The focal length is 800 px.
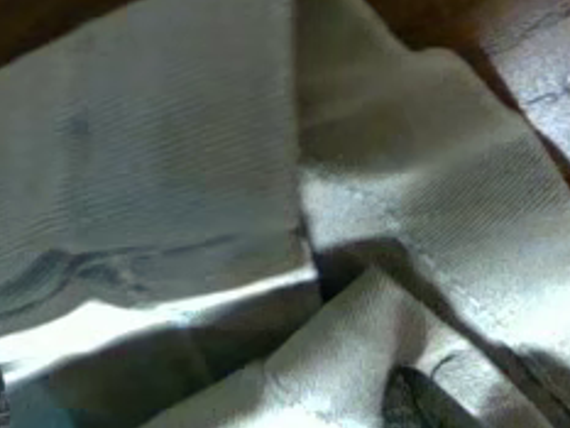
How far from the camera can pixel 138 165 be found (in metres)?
0.068

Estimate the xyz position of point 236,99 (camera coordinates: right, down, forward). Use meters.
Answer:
(-0.004, -0.010, 0.065)

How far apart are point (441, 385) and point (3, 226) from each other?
5.5 centimetres

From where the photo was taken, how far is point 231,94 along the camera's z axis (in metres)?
0.065

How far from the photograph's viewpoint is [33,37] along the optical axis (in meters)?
0.076

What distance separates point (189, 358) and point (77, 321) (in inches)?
0.59

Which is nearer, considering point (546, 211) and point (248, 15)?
point (248, 15)

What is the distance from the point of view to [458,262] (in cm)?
9.1

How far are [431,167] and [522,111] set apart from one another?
0.010m

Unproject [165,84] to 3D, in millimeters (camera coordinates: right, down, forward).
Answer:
(-10, -11, 67)

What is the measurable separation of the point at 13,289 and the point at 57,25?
1.02 inches

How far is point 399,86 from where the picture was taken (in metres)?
0.076

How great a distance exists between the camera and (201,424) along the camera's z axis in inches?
3.79

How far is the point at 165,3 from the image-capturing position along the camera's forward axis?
6.8cm

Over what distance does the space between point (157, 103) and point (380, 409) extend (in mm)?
52

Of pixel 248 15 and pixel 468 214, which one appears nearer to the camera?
pixel 248 15

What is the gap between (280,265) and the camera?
86 mm

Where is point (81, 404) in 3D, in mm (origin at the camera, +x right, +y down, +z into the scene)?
(-25, 24, 99)

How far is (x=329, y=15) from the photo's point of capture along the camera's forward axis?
72 millimetres
